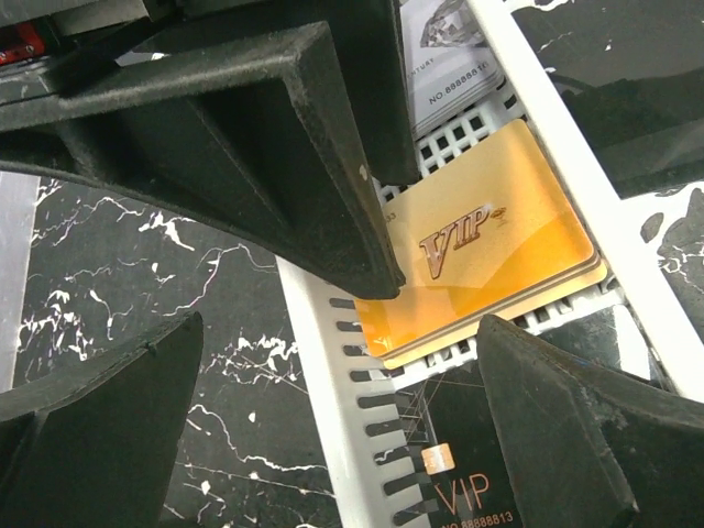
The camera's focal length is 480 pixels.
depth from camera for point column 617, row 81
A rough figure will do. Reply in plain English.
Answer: From where the picture was taken, point column 617, row 81 is about 162 mm away.
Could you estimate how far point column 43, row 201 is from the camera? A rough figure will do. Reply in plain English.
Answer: The range from the camera to point column 43, row 201 is 419 mm.
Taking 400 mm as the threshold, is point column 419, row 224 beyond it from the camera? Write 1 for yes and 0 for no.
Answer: 0
